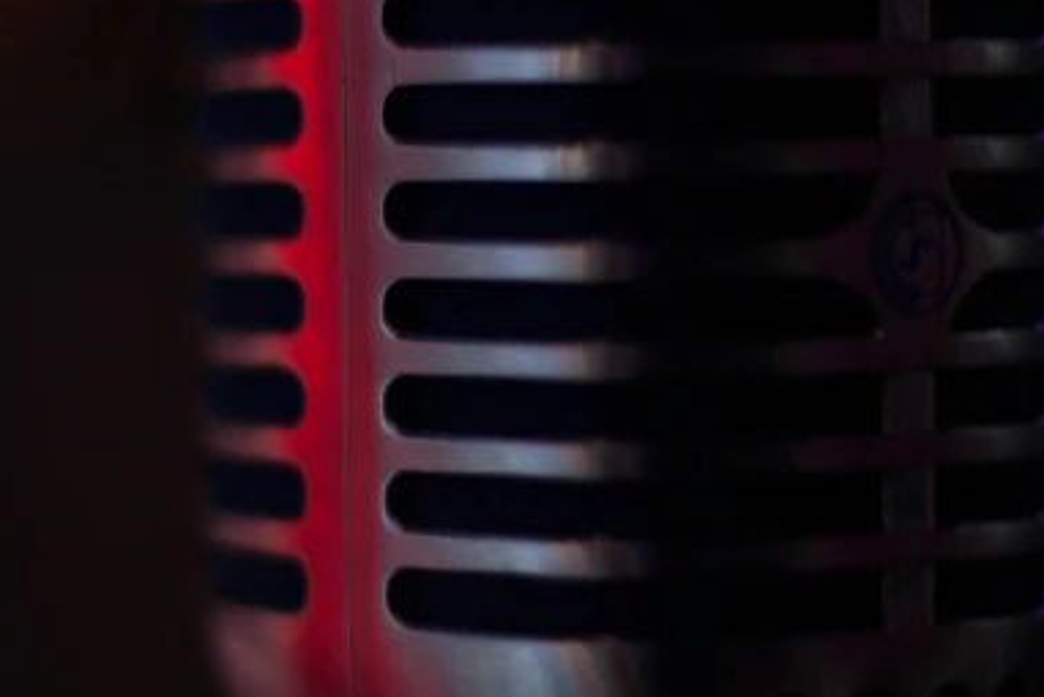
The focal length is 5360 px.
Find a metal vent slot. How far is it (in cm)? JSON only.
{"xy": [635, 411], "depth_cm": 49.2}
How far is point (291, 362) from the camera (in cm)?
51.1
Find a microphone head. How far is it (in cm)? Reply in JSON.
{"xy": [627, 236], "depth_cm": 49.1}
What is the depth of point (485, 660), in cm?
49.9
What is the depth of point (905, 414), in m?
0.499
